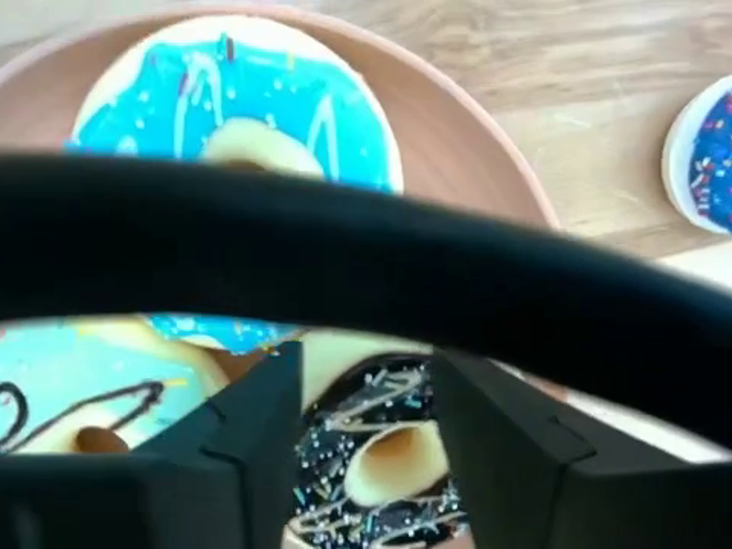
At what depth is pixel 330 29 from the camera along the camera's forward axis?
5.65 inches

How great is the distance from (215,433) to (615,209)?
0.15 metres

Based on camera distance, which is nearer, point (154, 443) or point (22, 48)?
point (154, 443)

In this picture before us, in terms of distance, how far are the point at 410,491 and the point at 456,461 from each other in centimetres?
7.7

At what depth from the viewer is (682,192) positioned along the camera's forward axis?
6.35 inches

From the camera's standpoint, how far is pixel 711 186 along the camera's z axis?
158 mm

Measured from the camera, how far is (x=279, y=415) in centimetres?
7.6

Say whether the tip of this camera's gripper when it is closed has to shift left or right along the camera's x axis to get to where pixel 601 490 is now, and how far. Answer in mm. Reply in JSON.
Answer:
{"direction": "right", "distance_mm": 23}

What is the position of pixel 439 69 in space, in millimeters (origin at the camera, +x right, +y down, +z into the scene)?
(22, -62, 152)

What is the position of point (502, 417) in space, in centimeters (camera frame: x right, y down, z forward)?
(2.0, 2.1, 7.3)

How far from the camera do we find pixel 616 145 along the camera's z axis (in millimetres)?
165

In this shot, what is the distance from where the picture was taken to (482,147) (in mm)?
159

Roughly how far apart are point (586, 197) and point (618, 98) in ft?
0.10

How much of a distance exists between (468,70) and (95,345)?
13.1 cm

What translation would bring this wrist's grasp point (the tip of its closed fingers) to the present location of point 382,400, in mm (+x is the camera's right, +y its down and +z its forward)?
(3, 16, 32)

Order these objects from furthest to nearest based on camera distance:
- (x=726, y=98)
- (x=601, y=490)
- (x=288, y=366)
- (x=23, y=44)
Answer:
(x=726, y=98), (x=23, y=44), (x=288, y=366), (x=601, y=490)

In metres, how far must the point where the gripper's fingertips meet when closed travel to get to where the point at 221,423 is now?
0.05

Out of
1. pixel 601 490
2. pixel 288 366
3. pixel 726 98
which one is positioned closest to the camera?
pixel 601 490

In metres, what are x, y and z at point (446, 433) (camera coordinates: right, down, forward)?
(0.015, 0.031, 0.096)

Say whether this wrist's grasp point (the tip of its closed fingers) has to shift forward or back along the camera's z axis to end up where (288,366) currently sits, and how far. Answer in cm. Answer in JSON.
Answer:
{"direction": "back", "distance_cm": 2.0}

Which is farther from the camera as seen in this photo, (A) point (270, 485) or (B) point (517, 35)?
(B) point (517, 35)

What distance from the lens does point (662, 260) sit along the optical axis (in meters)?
0.18

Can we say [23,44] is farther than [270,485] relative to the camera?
Yes

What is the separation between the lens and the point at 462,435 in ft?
0.29

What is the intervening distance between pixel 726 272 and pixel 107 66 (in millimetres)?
213

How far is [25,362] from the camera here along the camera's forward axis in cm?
11.0

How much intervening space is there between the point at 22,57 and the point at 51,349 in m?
0.09
